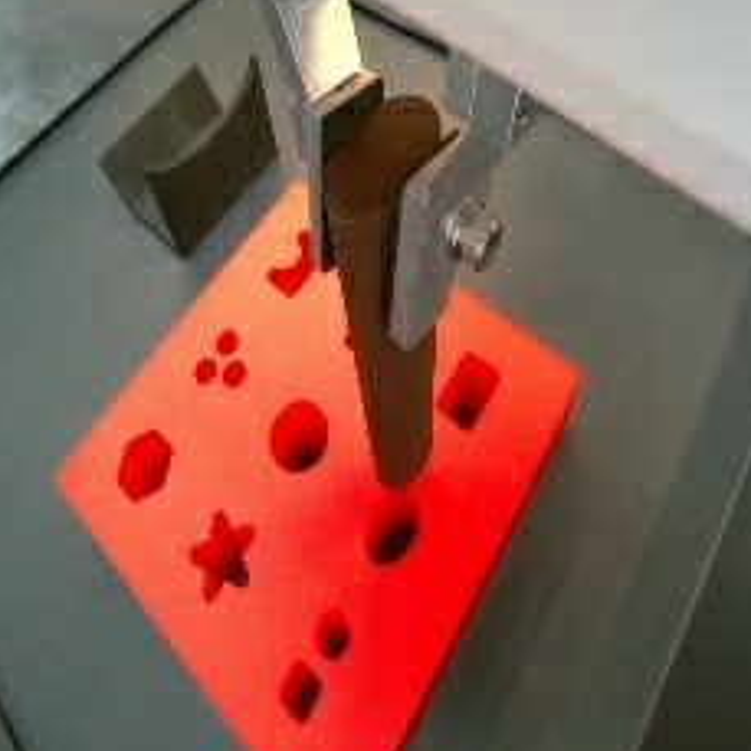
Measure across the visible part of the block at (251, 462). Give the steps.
Real size: about 22.6 cm
Edges: (133, 383), (466, 605)
Apparent size = sqrt((466 - 133)^2 + (605 - 383)^2) = 400 px
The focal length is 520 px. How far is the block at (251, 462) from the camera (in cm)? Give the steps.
Distance from the camera = focal length * real size / apparent size = 520 * 22.6 / 400 = 29.4 cm
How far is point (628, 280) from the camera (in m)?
0.37
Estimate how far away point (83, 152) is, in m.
0.52
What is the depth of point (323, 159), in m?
0.13
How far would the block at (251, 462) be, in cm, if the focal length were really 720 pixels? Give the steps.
Distance from the camera = focal length * real size / apparent size = 720 * 22.6 / 400 = 40.7 cm
